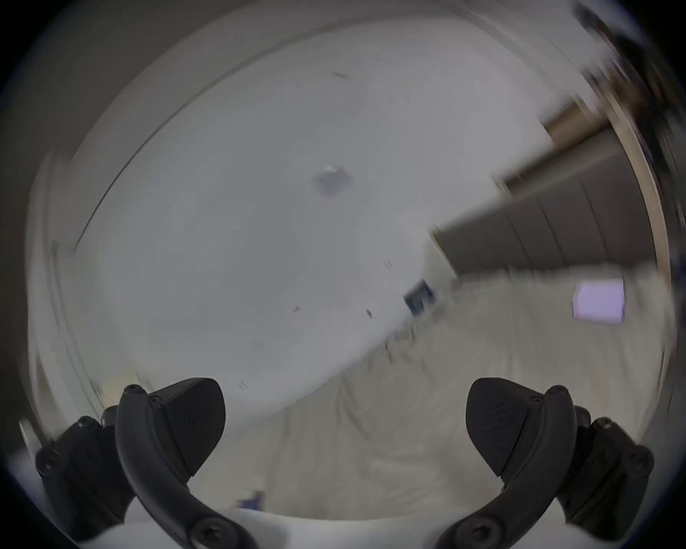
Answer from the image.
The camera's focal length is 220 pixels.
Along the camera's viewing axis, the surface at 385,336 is 4.0 feet out.
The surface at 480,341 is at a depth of 1.9 feet.
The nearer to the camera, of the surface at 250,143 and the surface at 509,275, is the surface at 509,275.
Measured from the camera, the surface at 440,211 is 4.4 feet away.
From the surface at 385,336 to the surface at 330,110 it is 5.4 feet.
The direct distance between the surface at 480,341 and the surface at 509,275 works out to 1.1 feet.
